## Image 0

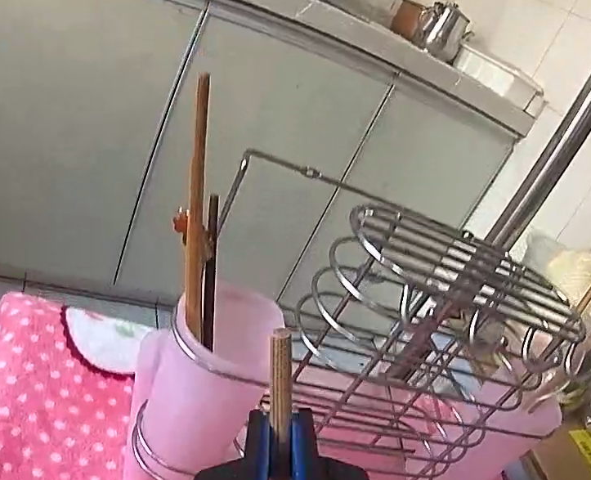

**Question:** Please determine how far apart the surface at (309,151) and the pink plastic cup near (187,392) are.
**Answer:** 0.830m

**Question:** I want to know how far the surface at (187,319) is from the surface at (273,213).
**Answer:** 0.855m

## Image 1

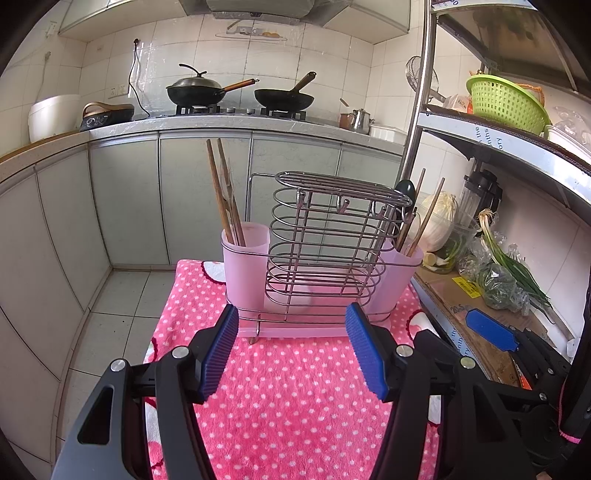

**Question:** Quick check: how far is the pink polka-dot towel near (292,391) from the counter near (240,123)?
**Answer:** 0.891m

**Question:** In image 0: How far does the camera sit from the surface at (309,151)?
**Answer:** 1.028m

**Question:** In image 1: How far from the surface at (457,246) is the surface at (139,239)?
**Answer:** 1.295m

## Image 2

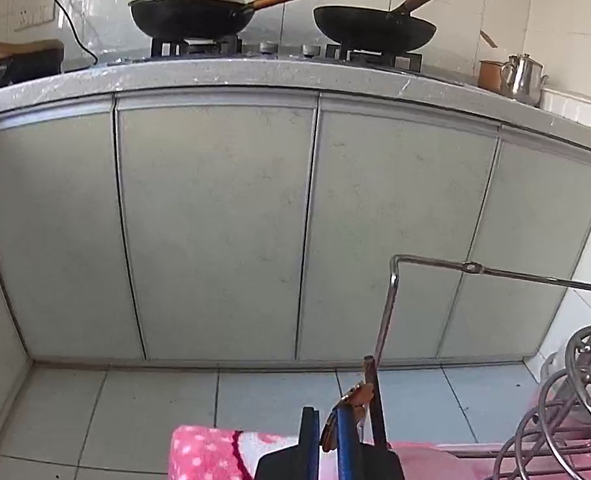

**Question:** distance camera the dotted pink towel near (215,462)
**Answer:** 0.288m

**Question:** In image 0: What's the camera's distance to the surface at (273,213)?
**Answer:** 1.095m

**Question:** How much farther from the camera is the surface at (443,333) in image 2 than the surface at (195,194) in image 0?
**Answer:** 0.801m

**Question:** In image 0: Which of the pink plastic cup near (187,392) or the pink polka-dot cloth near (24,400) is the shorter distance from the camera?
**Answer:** the pink plastic cup

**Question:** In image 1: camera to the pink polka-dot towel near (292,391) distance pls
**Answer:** 0.266m

